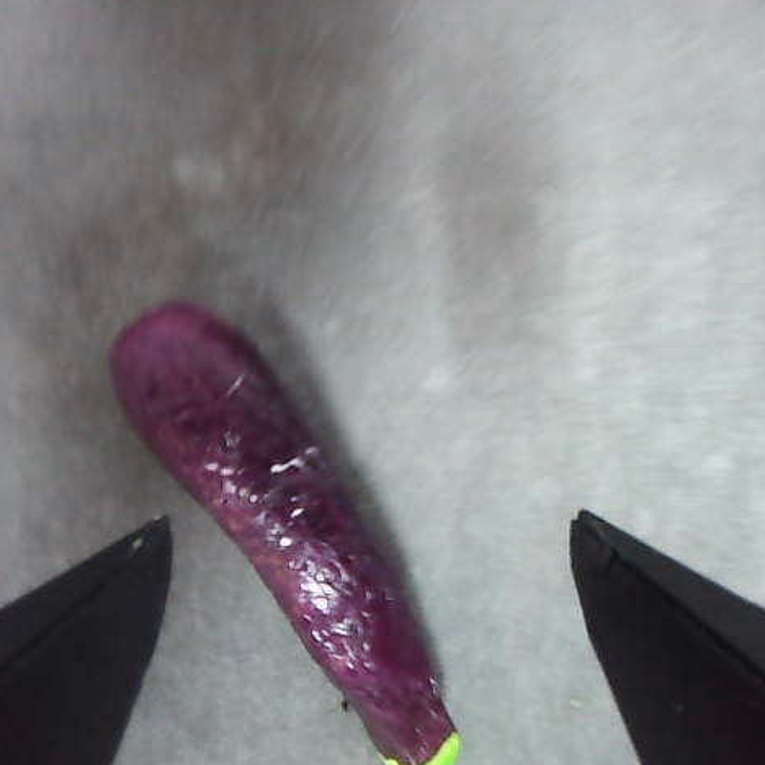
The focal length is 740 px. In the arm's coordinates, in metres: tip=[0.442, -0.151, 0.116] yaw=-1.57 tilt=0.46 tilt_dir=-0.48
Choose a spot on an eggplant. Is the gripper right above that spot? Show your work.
Eggplant: pixel (273, 510)
Where the gripper would land: (321, 504)
Error right in the image ≈ -0.012 m
Error up in the image ≈ -0.001 m
Image right, in the arm's axes = (cos(yaw), sin(yaw)) = (cos(-1.57), sin(-1.57)) = (0.001, -1.000)
Image up, in the arm's axes = (-sin(yaw), cos(yaw)) = (1.000, 0.001)
Move = error right × image right + error up × image up = -0.012 × (0.001, -1.000) + (-0.001) × (1.000, 0.001) = (-0.001, 0.012) m
Target = tip + move = (0.442, -0.151) + (-0.001, 0.012) = (0.441, -0.139) m
Length of the move = √((-0.001)² + 0.012²) = 0.012 m
Lined up (within 0.02 m)? 0.012 < 0.02, so yes
